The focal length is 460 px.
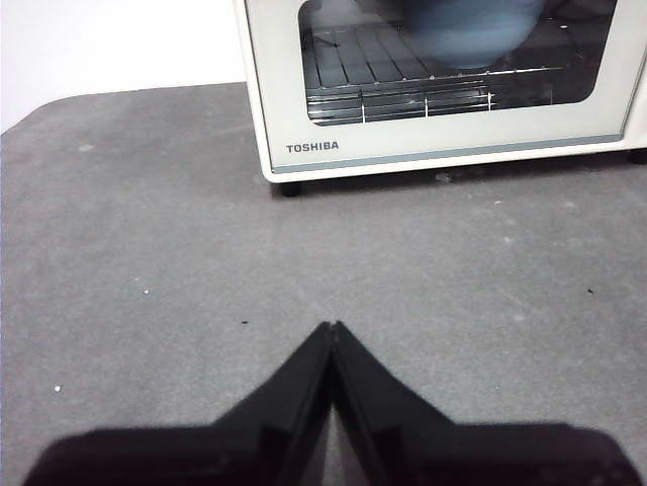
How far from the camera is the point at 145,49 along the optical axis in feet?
2.192

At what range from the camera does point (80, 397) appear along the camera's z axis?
25.1 centimetres

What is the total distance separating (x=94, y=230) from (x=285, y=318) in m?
0.204

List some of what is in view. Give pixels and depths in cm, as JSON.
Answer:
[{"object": "oven", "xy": [445, 82], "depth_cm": 34.8}, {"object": "blue bowl", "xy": [469, 29], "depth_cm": 32.7}]

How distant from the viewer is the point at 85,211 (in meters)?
0.413

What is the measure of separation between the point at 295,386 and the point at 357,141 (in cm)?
29.9

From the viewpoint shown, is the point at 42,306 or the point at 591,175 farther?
the point at 591,175

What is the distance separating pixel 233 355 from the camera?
10.52 inches

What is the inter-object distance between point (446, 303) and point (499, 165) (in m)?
0.199

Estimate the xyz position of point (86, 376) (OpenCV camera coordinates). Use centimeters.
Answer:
(-13.9, 7.5, 26.3)

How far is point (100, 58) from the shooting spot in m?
0.670

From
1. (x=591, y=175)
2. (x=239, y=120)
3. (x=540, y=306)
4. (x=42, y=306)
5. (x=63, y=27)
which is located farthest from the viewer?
(x=63, y=27)

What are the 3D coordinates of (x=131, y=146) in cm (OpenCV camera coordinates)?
(-22.7, -11.1, 52.5)

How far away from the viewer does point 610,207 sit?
36.4cm

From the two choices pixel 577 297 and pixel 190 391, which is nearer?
pixel 190 391

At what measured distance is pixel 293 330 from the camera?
280mm

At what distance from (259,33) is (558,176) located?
0.917 feet

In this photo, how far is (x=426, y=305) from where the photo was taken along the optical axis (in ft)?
0.952
